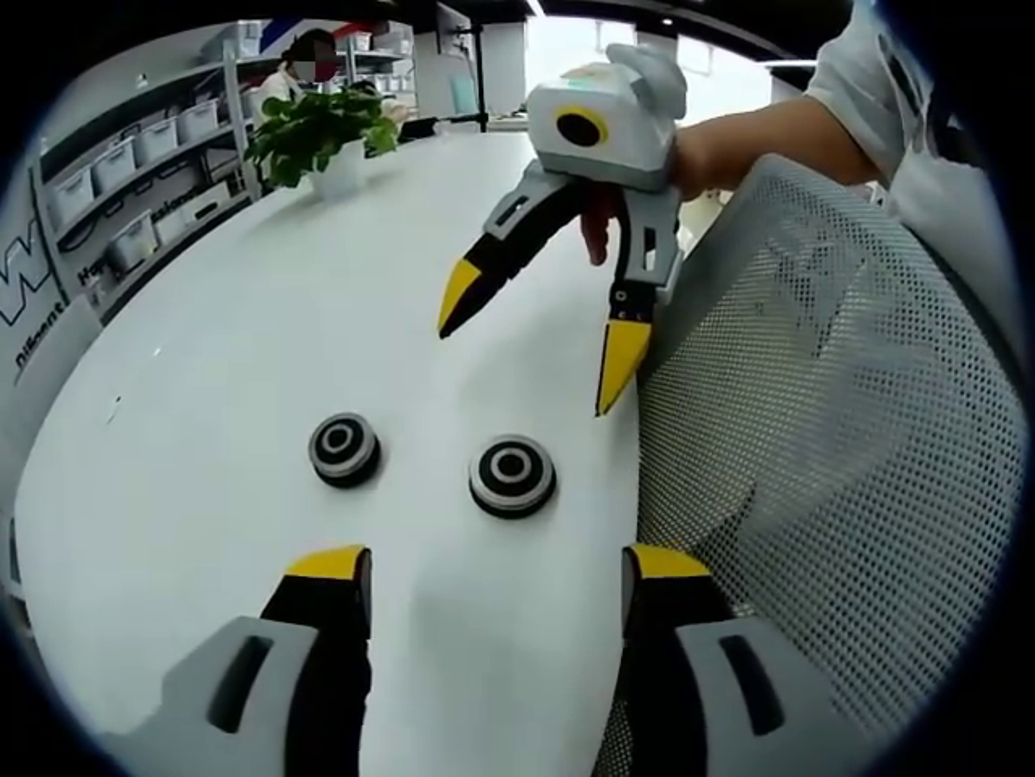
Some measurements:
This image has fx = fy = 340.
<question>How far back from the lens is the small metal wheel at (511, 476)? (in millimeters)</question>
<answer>Maybe 162 millimeters.</answer>
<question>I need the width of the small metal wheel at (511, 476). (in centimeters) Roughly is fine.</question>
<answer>Best guess: 4 centimeters.</answer>
